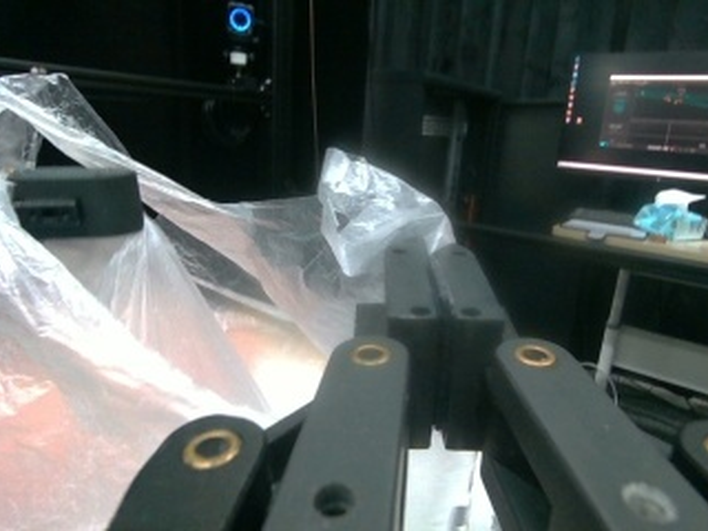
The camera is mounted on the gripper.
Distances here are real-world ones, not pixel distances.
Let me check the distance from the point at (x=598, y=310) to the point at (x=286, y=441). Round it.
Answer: 1.6 m
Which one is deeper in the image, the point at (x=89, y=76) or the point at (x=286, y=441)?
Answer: the point at (x=89, y=76)
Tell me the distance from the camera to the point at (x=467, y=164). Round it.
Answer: 2.0 m
